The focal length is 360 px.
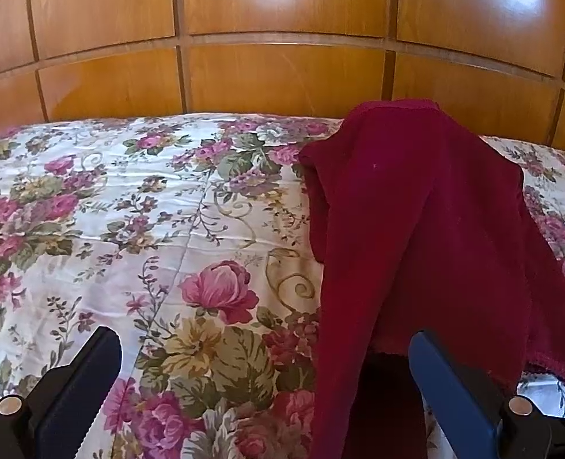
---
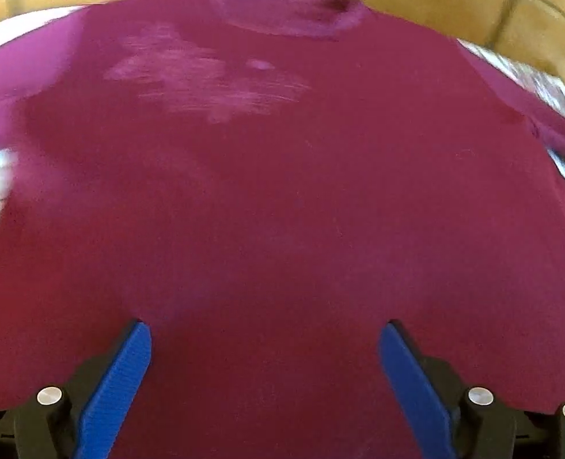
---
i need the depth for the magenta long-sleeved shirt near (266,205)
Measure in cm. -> ~17.3 cm
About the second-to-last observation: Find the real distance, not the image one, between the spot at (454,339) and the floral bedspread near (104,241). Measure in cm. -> ~29.5 cm
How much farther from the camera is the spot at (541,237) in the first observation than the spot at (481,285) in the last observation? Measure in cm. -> 11.2 cm
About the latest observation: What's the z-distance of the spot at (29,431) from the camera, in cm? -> ~5.0 cm
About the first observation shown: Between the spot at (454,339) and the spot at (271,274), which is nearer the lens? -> the spot at (454,339)
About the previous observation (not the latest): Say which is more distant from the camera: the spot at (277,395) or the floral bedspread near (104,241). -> the floral bedspread near (104,241)
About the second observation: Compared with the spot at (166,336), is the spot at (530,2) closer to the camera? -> no
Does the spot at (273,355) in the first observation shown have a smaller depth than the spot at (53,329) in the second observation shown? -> no
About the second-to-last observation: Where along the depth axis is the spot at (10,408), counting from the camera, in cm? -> ~5.7 cm
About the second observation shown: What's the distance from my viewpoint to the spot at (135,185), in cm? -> ~16.6 cm
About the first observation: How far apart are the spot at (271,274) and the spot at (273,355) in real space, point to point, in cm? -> ~7.6 cm
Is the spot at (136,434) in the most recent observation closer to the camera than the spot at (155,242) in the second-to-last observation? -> yes
